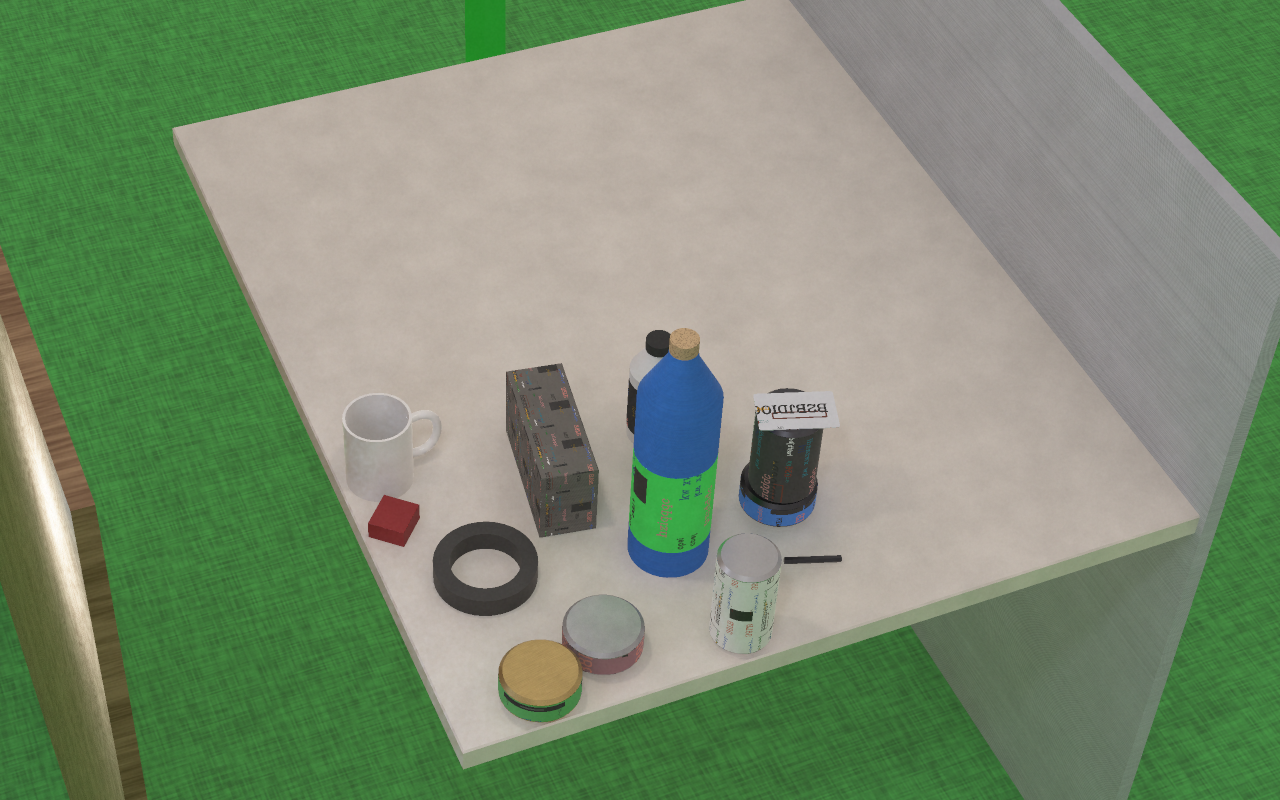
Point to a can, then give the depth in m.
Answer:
(784, 461), 2.480 m

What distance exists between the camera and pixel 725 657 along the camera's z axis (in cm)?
242.3

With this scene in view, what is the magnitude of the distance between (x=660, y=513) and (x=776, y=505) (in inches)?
6.44

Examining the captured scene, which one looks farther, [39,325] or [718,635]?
[39,325]

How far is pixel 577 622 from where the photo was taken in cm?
240.1

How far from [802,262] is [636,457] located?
1.808 feet

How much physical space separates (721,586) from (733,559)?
3.2 centimetres

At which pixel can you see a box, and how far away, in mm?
(551,450), 2491 mm

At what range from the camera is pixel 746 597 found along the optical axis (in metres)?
2.36

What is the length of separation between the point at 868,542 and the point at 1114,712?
54.5 centimetres

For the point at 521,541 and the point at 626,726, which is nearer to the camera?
the point at 521,541

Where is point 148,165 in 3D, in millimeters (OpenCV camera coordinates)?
(-857, -409, 4077)

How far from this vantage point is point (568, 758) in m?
3.23

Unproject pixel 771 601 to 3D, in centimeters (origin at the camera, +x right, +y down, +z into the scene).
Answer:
(13.4, 20.5, 238.0)

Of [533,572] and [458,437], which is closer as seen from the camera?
[533,572]

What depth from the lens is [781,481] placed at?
250.2 cm

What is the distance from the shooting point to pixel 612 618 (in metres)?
2.41

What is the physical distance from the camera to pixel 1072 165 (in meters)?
2.65

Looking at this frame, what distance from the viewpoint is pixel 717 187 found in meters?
2.96
